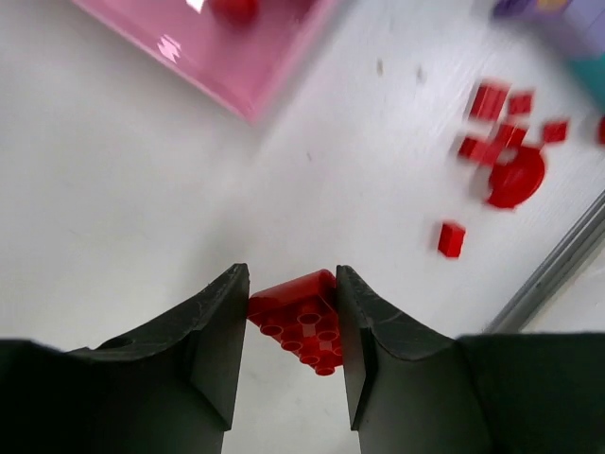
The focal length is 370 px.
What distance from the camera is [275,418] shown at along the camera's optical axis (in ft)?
1.074

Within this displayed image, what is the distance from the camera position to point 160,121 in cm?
22.4

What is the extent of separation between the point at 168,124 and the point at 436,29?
175 millimetres

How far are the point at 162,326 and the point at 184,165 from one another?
17.0cm

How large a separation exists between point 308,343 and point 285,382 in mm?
175

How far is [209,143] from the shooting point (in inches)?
9.16

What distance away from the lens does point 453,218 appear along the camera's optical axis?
0.277 m

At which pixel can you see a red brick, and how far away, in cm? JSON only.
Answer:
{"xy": [302, 317], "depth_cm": 14.7}

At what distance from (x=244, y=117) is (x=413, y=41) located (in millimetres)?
115

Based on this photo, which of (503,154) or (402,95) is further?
(503,154)

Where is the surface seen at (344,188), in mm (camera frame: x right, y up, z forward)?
(27, 30, 256)

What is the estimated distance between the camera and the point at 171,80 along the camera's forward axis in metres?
0.217

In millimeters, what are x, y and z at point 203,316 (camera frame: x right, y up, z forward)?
(-25, -21, 92)

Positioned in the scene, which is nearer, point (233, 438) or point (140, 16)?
point (140, 16)

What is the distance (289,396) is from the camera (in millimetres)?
320

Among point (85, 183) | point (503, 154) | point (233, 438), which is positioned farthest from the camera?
point (233, 438)

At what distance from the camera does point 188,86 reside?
0.219m

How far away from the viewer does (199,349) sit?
0.081m
